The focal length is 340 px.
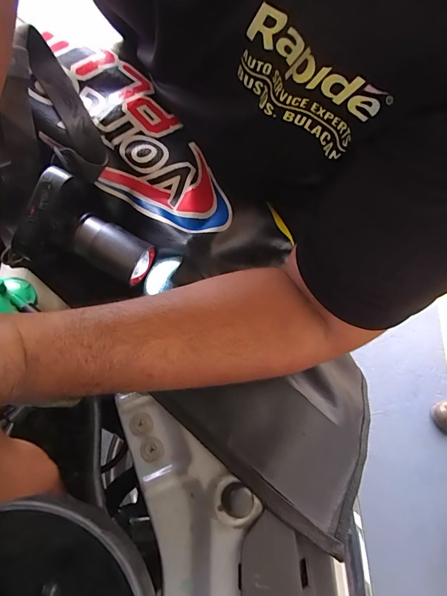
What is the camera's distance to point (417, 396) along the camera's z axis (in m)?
1.284

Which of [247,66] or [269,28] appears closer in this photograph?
[269,28]

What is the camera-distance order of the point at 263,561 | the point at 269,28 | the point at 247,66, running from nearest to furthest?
the point at 269,28 → the point at 247,66 → the point at 263,561

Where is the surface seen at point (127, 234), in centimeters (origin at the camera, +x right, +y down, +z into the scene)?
(-8.7, -5.8, 30.9)

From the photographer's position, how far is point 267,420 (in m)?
0.294

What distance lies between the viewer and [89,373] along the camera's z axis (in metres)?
0.210

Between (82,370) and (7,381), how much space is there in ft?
0.130

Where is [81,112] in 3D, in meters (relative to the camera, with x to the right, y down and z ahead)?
(-0.131, -0.171, 0.312)

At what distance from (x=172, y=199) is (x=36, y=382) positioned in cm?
20.8

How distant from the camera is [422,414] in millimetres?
1270

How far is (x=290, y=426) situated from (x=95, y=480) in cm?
17.2

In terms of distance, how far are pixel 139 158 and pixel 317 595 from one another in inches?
15.97

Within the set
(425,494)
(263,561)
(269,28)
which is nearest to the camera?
(269,28)

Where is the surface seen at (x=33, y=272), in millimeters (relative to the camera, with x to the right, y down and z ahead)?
(-192, -26, 343)

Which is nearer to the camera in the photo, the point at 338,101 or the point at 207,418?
the point at 338,101

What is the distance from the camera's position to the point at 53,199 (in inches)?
11.31

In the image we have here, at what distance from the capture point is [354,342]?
0.263 metres

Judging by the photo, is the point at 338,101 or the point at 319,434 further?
the point at 319,434

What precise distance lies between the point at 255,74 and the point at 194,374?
193 millimetres

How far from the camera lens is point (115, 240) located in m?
0.302

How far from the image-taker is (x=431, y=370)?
132.5cm

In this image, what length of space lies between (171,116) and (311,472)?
356 millimetres

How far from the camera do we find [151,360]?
0.223 m
